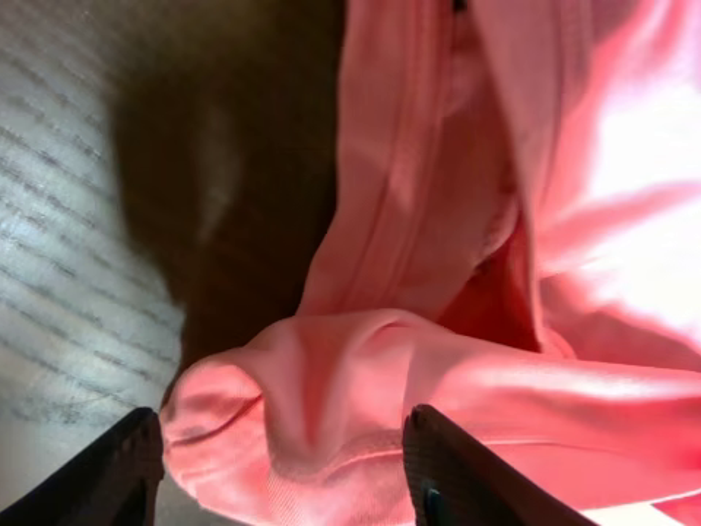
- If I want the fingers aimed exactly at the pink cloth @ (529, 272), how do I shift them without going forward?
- 2.4 inches to the right / 0.8 inches up
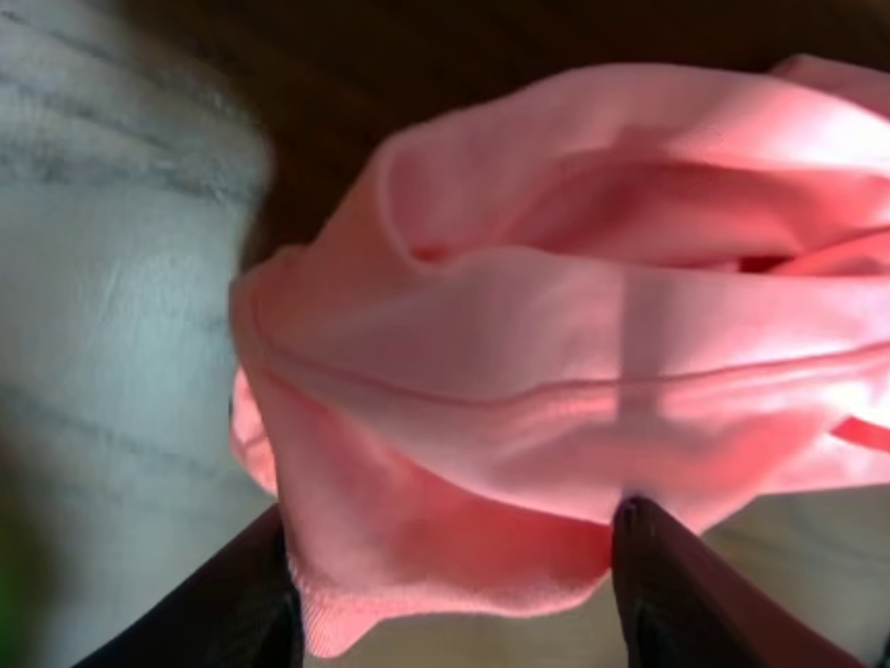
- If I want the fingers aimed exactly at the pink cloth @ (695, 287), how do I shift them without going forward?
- 1.8 inches to the right / 0.7 inches up
